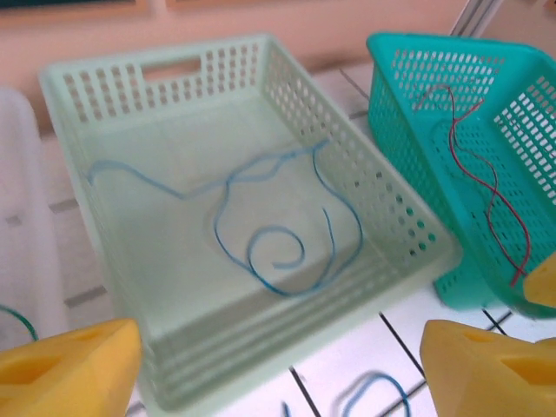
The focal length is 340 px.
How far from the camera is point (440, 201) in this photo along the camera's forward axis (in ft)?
0.97

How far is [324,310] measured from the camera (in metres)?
0.31

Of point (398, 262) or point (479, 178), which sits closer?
point (398, 262)

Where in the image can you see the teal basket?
(408, 104)

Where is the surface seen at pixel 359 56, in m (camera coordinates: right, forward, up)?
(0.143, 0.591, 0.266)

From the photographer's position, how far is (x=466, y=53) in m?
0.44

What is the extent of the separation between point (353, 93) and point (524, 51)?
225mm

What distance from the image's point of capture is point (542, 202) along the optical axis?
0.43m

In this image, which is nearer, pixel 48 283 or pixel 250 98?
pixel 48 283

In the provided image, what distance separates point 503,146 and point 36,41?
0.58 metres

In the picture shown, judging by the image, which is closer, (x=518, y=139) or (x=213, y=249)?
(x=213, y=249)

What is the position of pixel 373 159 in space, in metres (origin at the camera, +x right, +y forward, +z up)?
(0.092, 0.325, 0.048)

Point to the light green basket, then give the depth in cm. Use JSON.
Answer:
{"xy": [122, 104], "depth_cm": 37.9}

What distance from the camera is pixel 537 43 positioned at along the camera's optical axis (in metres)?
0.60

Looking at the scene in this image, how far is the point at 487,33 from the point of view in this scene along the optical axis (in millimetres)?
660

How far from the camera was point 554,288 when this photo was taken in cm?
20.6

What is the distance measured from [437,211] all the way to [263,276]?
16.8 centimetres

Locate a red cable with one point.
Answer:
(495, 191)

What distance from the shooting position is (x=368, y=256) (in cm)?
35.2

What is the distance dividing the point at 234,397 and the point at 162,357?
0.10 metres
